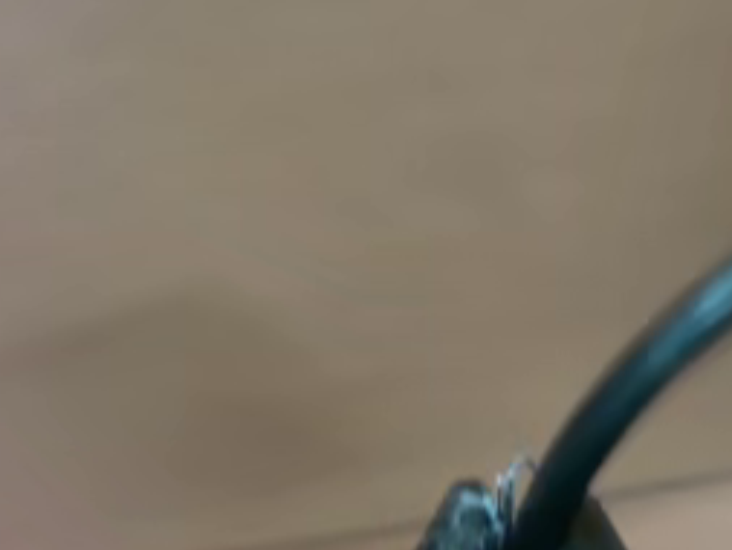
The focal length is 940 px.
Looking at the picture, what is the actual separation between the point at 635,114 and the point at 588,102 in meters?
0.019

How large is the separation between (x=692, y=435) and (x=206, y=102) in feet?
1.094

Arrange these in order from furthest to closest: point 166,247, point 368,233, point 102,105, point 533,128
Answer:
1. point 166,247
2. point 368,233
3. point 102,105
4. point 533,128

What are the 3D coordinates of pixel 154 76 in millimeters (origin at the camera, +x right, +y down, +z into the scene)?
(-80, -78, 382)

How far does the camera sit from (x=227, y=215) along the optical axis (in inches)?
17.38

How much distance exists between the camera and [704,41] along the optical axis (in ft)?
1.051

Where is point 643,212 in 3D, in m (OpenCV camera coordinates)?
(0.121, -0.027, 0.395)

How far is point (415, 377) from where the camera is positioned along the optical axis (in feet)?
1.722

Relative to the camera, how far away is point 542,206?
0.404m

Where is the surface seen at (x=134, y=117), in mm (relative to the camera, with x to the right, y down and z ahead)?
(-92, -65, 402)

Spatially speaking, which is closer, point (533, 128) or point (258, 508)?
point (533, 128)

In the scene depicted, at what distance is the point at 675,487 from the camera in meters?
0.578

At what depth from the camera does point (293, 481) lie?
64.5cm

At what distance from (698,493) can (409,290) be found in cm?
24.7

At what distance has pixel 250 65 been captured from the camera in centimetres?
36.8

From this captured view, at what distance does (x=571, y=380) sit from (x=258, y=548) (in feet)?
1.079

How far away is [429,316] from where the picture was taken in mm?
479

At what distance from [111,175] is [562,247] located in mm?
200

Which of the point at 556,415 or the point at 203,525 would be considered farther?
the point at 203,525

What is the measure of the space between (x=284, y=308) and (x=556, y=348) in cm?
14.0

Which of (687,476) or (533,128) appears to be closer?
(533,128)

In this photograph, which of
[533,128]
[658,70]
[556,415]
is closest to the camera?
[658,70]

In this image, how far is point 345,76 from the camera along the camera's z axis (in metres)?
0.365
